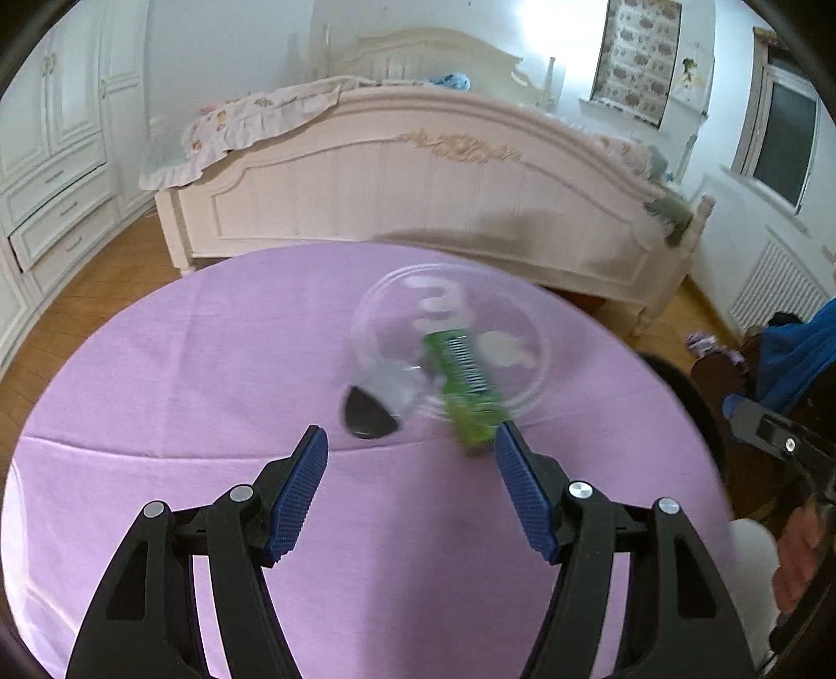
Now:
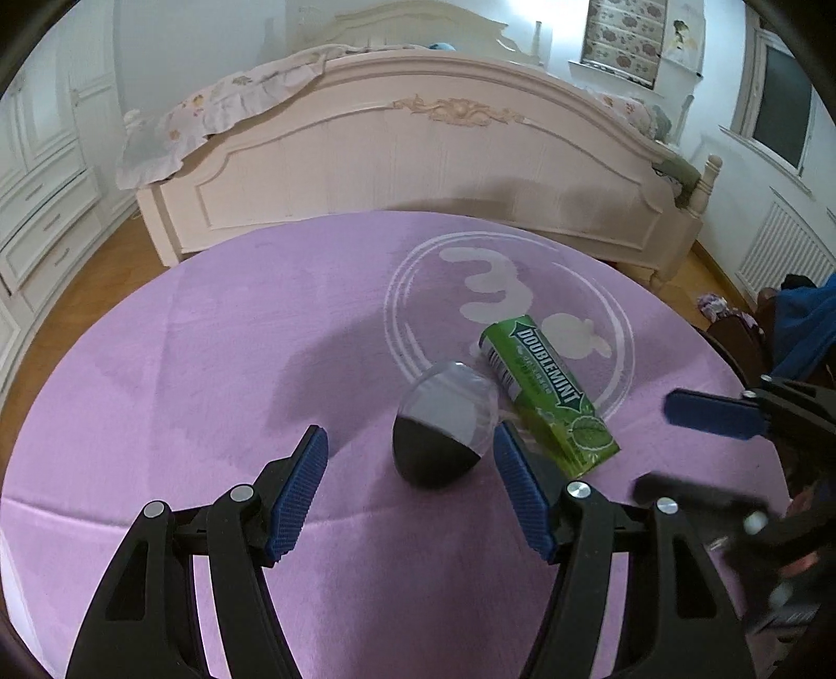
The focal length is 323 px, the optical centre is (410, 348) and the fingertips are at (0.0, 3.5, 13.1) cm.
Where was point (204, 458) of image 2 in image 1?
[215, 424]
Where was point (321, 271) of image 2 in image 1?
[313, 290]
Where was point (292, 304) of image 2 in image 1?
[289, 313]
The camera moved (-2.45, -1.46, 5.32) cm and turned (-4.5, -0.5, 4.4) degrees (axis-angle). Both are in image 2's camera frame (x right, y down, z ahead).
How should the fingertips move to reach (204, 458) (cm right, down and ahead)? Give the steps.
In image 1: (215, 424)
Lens distortion: too large to triangulate
Depth by eye ≈ 11.3 cm
Right of the camera ≈ -8.9 cm
Down from the camera ≈ 4.8 cm
From the fingertips = (right, down, depth) - fingertips = (-8.9, 4.8, 11.3) - (0.0, 3.5, 13.1) = (-8.9, 1.3, -1.8) cm
Between the fingers? no
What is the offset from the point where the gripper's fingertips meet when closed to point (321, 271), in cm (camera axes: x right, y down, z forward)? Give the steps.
In image 1: (313, 290)
Lens distortion: too large to triangulate
Depth by eye ≈ 18.7 cm
Right of the camera ≈ -5.4 cm
Down from the camera ≈ -4.7 cm
From the fingertips = (right, down, depth) - fingertips = (-5.4, -4.7, 18.7) - (0.0, 3.5, 13.1) = (-5.4, -8.2, 5.6) cm
Between the fingers? no
